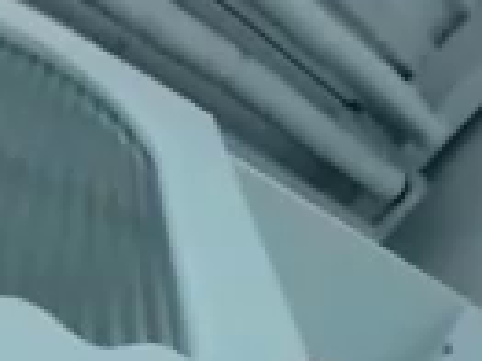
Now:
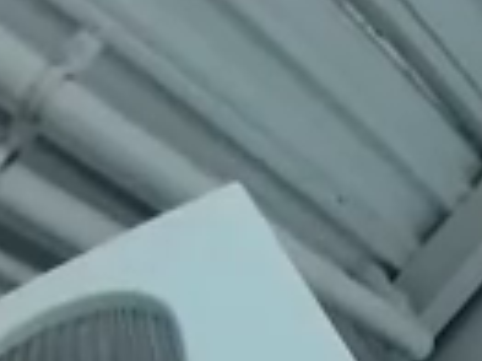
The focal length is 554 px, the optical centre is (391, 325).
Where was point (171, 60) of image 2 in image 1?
out of view
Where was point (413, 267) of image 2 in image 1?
[427, 69]
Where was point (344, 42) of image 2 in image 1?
out of view
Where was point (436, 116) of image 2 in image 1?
out of view
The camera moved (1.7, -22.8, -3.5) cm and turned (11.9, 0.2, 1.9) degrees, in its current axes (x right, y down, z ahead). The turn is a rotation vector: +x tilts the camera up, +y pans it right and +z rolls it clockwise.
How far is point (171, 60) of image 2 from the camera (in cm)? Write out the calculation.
In image 1: out of view, so can't triangulate
Depth ≈ 112.3 cm
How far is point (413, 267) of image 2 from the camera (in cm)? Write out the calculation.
In image 1: (427, 69)
Lens distortion: too large to triangulate
Depth ≈ 165.0 cm
